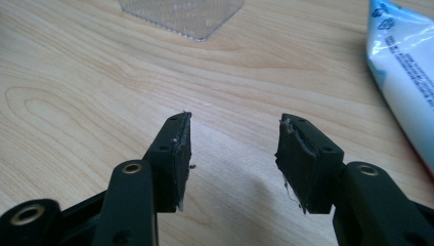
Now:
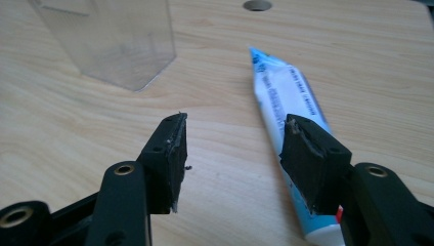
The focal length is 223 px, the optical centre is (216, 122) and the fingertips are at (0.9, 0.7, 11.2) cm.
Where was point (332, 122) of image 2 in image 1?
out of view
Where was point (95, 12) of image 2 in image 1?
out of view
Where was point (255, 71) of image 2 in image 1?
[375, 27]
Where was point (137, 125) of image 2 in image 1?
[205, 83]
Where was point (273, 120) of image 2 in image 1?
[415, 96]
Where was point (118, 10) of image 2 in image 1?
out of view
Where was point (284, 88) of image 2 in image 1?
[426, 54]
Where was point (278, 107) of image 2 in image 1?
[422, 79]
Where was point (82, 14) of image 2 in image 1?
out of view
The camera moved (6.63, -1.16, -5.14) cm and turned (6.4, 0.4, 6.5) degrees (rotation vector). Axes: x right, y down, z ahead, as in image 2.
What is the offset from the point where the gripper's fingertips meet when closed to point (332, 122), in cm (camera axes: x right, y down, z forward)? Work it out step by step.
Match in image 1: out of view, so can't triangulate
Depth ~ 20.6 cm
Right of the camera = (x - centre x) * depth / focal length = (332 - 216) * 20.6 / 223 = 10.7 cm
Down from the camera = (y - centre y) * depth / focal length = (122 - 122) * 20.6 / 223 = 0.0 cm
From the fingertips = (right, down, depth) - fingertips = (10.7, 0.0, 20.6) - (0.9, 0.7, 11.2) = (9.8, -0.7, 9.4) cm
Between the fingers? no
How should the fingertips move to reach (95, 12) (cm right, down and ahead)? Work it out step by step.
Match in image 1: out of view, so can't triangulate
Depth ~ 18.0 cm
Right of the camera ~ -9.9 cm
Down from the camera ~ -9.0 cm
From the fingertips = (right, down, depth) - fingertips = (-9.9, -9.0, 18.0) - (0.9, 0.7, 11.2) = (-10.8, -9.7, 6.8) cm
Between the fingers? no
